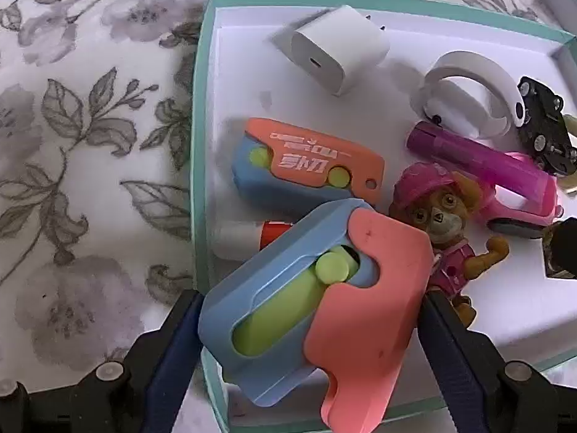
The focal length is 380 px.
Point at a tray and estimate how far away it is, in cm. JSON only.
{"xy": [244, 74], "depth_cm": 21.0}
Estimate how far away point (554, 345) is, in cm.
18.1
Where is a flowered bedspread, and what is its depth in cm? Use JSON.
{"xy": [4, 91], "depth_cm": 18.8}
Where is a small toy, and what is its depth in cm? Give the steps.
Location: (288, 169)
Opposite edges: (233, 155), (379, 194)
Size in pixels = √((379 − 233)² + (194 − 155)²) = 151 px
Physical size ≈ 6.9 cm
Depth = focal length × physical size / size in pixels = 380 × 6.9 / 151 = 17.4 cm
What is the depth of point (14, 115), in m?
0.184
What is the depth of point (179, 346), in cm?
9.0
